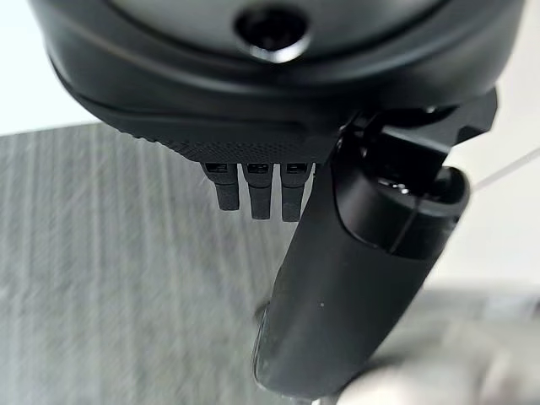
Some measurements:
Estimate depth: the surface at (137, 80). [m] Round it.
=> 0.05 metres
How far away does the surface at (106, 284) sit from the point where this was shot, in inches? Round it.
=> 23 inches
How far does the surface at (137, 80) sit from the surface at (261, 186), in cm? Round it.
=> 8 centimetres
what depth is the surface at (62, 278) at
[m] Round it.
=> 0.58 metres
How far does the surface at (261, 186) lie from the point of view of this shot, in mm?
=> 128 millimetres
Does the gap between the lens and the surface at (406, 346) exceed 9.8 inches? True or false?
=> False
